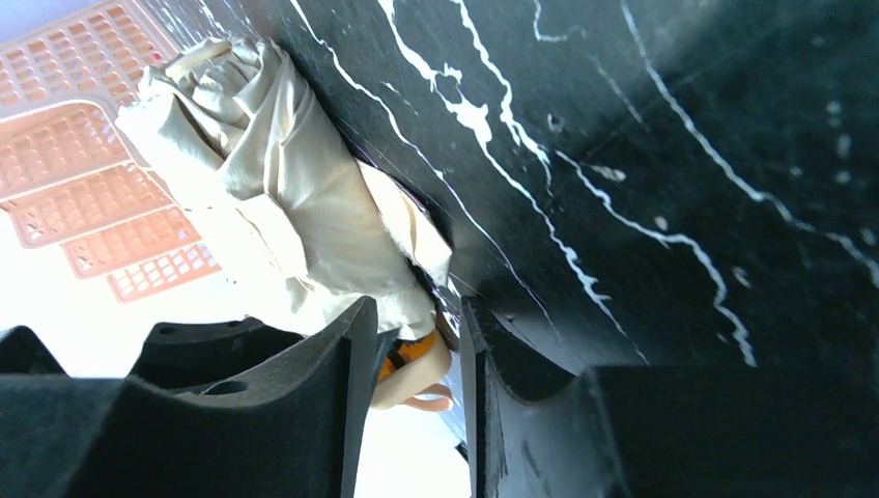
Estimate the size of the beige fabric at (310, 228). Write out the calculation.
Physical size: about 12.2 cm
Edge pixels: (181, 54), (385, 330)
Apparent size = sqrt((385 - 181)^2 + (330 - 54)^2) = 343 px
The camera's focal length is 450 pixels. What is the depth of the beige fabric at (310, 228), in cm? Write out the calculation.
Depth = focal length * physical size / apparent size = 450 * 12.2 / 343 = 16.0 cm
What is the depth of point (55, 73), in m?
0.42
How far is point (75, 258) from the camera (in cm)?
60.3
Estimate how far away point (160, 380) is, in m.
0.22
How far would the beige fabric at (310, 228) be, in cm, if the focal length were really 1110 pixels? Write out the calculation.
Depth = focal length * physical size / apparent size = 1110 * 12.2 / 343 = 39.5 cm
